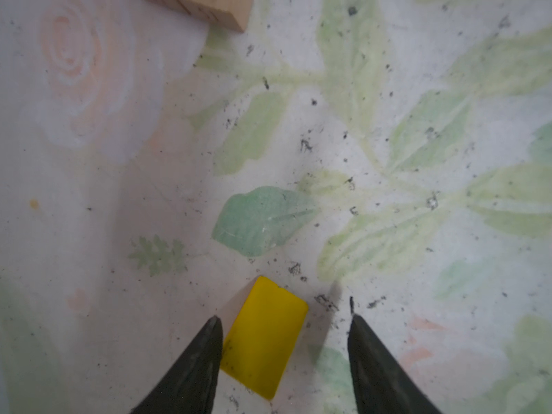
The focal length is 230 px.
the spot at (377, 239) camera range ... 10.2 centimeters
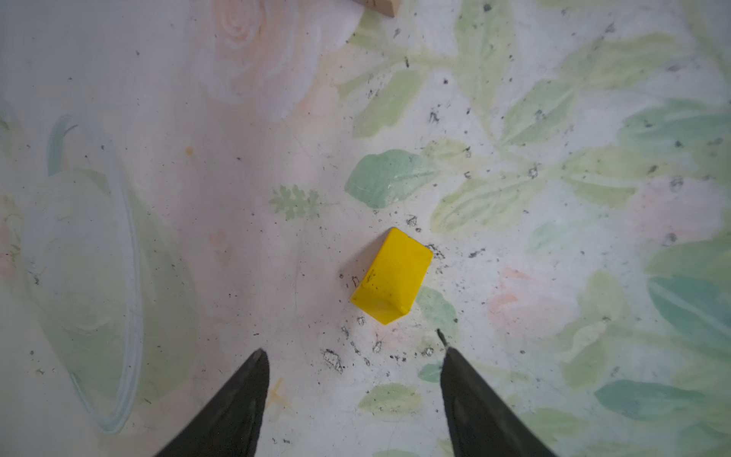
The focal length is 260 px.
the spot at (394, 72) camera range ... 14.0 centimeters
